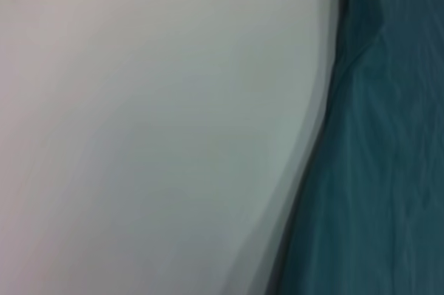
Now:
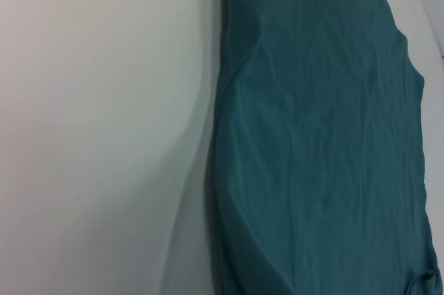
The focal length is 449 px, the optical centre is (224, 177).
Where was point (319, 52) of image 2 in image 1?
[425, 46]
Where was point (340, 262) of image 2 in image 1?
[436, 262]
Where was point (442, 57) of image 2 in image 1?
out of view
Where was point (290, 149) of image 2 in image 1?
[396, 142]
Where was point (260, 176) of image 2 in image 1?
[369, 166]
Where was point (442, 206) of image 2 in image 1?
out of view
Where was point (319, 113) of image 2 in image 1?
[423, 108]
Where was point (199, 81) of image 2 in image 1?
[318, 68]
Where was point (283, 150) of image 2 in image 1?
[389, 143]
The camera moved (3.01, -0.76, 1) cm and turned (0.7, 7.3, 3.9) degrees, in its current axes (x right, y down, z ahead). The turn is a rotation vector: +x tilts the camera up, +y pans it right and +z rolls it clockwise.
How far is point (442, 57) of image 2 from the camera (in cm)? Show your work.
Same point in image 1: out of view, so can't triangulate
Depth by eye ≈ 111.9 cm
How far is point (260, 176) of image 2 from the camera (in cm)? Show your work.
Same point in image 1: (369, 166)
Lens distortion: small
With the camera's turn undone = (369, 166) rotated by (-0.7, -7.3, -3.9) degrees = (307, 164)
Disparity in x = 307 - 260 = 47 px
Pixels from centre = 307 - 224 = 83 px
Depth = (focal length * move right - pixels from centre * move ahead) / disparity = (449 * 3.01 - 83 * 1) / 47 = (1351.49 - 83) / 47 = 1268.49 / 47 = 27.0 cm
